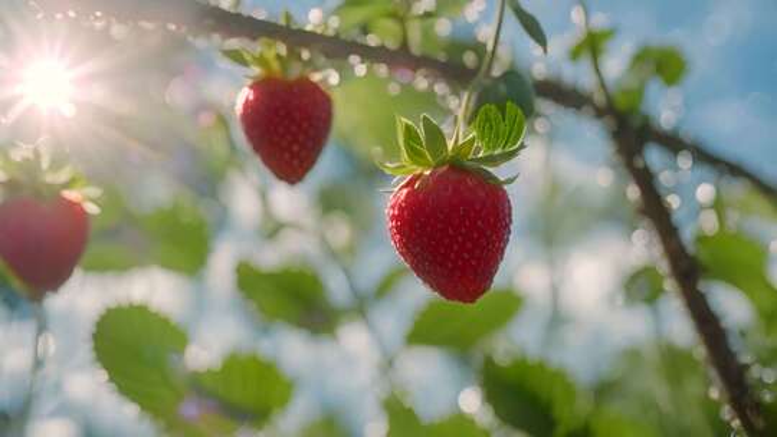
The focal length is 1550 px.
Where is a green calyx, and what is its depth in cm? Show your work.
Pixel: (461, 147)
Endpoints: (379, 163), (524, 134)
Span in pixels = √((524 − 379)² + (163 − 134)²) = 148 px
Physical span ≈ 3.9 cm
Depth = focal length × physical span ÷ span in pixels = 1550 × 3.9 ÷ 148 = 40.8 cm
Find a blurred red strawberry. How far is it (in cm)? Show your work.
Pixel: (285, 124)
Endpoints: (271, 76), (302, 177)
Span in pixels = √((302 − 271)² + (177 − 76)²) = 106 px
Physical span ≈ 3.1 cm
Depth = focal length × physical span ÷ span in pixels = 1550 × 3.1 ÷ 106 = 45.3 cm
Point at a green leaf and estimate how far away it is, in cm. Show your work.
Pixel: (143, 360)
Endpoints: (114, 308), (182, 427)
Span in pixels = √((182 − 114)² + (427 − 308)²) = 137 px
Physical span ≈ 4.6 cm
Depth = focal length × physical span ÷ span in pixels = 1550 × 4.6 ÷ 137 = 52.0 cm
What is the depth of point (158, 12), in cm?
32.6
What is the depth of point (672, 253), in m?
0.437
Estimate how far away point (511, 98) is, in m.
0.383
